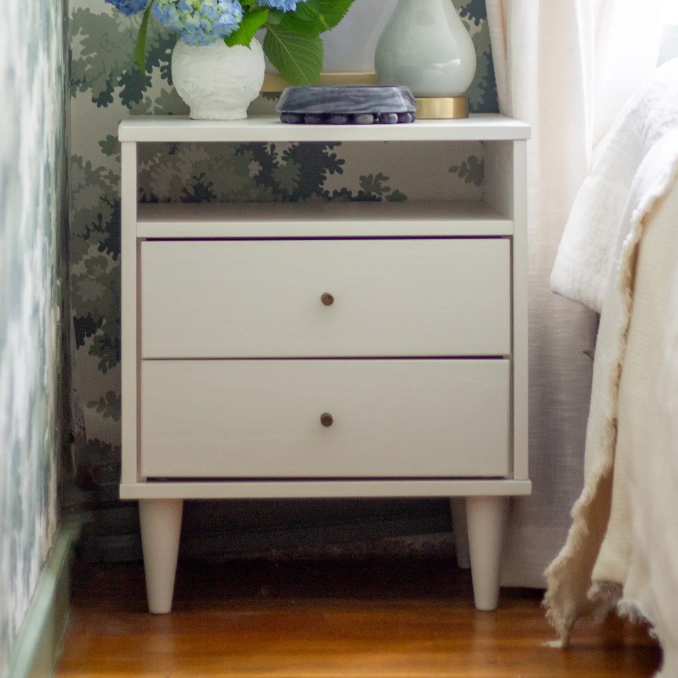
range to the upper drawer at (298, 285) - 1779 mm.
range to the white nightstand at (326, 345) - 1791 mm.
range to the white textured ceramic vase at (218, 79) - 1889 mm.
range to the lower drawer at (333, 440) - 1802 mm.
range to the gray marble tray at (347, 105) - 1783 mm.
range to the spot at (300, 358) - 1795 mm.
